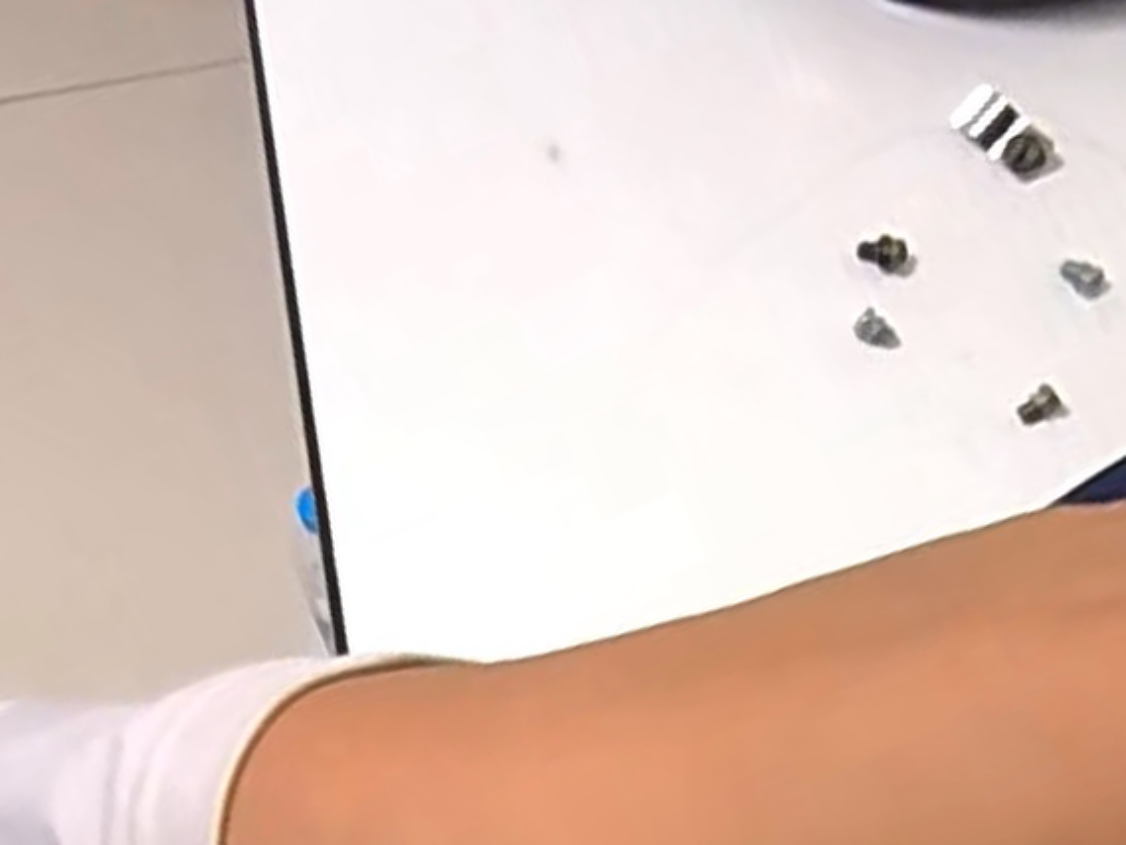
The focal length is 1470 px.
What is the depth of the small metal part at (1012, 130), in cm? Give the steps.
Endpoints: (964, 102), (1051, 173)
True size ≈ 2.5 cm
Size in the image = √((1051 - 964)² + (173 - 102)²) = 112 px
Depth = focal length × true size / size in the image = 1470 × 2.5 / 112 = 32.8 cm
